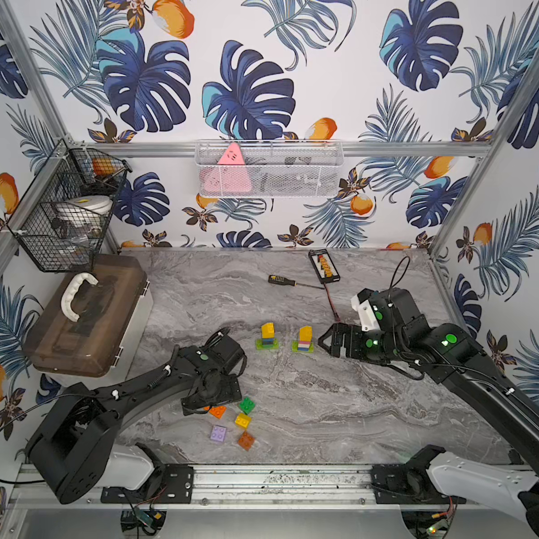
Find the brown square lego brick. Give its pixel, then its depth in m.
(246, 441), 0.814 m
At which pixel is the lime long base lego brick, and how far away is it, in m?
(260, 343), 0.966 m
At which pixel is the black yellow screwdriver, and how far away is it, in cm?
(272, 278), 111.7 cm
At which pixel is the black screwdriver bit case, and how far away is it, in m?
(326, 271), 1.148 m
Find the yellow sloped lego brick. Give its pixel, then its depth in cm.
(243, 420), 82.7 cm
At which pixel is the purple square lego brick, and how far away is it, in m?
(217, 433), 0.822 m
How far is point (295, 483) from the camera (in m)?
0.768
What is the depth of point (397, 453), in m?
0.809
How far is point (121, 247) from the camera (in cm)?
126.5
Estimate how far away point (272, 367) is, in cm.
94.4
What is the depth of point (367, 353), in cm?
63.3
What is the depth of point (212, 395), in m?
0.719
